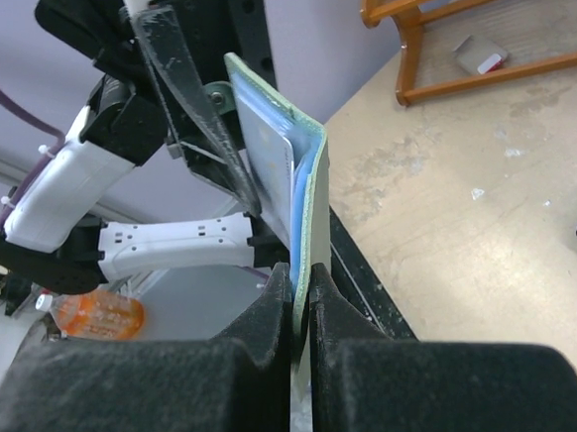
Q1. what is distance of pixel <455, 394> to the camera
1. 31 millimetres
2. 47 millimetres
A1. 1

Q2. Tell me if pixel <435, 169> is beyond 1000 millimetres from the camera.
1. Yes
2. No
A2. 2

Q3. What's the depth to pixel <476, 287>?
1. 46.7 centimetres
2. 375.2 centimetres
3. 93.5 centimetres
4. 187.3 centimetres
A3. 1

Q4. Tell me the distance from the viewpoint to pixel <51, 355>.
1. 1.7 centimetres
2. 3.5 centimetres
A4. 2

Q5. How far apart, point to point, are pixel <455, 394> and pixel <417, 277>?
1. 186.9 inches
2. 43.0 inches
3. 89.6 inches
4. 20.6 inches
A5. 4

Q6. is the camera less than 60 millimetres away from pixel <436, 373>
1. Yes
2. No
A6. 1

